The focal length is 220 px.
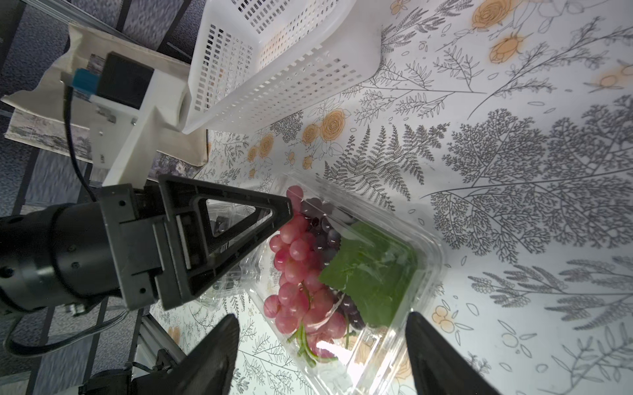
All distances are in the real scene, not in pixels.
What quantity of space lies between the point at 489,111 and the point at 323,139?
0.174m

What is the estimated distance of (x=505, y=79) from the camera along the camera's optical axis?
0.567ft

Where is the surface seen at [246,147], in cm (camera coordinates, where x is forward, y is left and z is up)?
(42.5, 13.9, 9.3)

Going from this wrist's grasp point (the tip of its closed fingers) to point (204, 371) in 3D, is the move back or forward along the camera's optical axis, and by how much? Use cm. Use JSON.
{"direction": "back", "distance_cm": 2.7}

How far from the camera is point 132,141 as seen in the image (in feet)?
0.455

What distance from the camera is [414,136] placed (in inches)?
8.37

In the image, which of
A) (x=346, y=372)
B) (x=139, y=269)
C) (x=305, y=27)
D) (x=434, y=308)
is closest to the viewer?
(x=139, y=269)

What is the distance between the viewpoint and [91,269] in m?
0.133

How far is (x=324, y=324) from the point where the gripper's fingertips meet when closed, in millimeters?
96

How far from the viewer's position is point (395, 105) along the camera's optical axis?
9.13 inches

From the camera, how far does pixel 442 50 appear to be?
0.687ft

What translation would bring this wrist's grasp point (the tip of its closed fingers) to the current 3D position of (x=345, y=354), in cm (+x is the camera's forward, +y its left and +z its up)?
(12.2, -2.6, -9.2)

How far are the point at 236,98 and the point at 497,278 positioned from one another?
284mm

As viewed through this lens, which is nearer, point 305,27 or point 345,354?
point 345,354

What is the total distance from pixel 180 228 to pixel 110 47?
73.0cm

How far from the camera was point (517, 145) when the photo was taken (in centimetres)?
16.1

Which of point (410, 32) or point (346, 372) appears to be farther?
point (410, 32)

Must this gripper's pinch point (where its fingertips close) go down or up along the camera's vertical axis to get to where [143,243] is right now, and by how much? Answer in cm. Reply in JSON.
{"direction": "up", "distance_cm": 2.8}

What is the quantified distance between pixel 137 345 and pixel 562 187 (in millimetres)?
930

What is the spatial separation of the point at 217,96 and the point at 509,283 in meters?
0.462

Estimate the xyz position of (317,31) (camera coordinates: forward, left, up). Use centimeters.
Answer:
(16.7, 0.1, 11.8)

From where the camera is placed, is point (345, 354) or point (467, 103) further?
point (345, 354)

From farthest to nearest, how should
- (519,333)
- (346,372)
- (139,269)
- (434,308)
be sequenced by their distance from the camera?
1. (346,372)
2. (434,308)
3. (519,333)
4. (139,269)

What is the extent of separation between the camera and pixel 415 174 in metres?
0.205

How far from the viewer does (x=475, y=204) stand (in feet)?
0.562

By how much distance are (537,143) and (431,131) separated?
73mm

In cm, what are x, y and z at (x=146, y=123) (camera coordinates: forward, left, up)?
(14.4, 11.2, 4.6)
